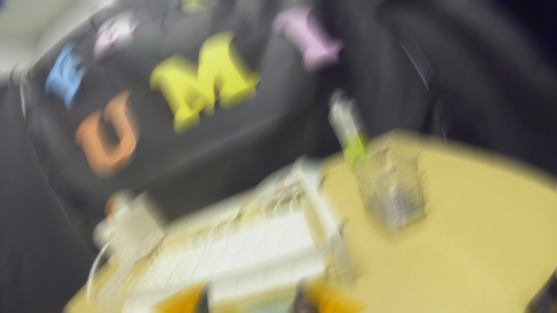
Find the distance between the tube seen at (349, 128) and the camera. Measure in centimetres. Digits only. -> 55.1
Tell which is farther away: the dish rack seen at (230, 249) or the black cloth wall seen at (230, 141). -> black cloth wall
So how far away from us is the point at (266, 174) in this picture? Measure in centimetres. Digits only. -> 86.5
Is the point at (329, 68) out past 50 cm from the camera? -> yes
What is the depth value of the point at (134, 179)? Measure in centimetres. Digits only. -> 81.3
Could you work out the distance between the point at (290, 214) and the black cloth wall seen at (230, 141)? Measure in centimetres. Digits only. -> 48.5
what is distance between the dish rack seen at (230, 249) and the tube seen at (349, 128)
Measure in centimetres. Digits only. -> 41.8
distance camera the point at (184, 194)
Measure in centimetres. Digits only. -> 84.4
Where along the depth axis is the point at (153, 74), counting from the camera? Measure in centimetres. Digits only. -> 78.9
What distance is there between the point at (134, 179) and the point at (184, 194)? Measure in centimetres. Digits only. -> 23.2
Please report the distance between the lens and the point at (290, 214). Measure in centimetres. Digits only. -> 45.2
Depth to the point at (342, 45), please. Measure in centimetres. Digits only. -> 83.4
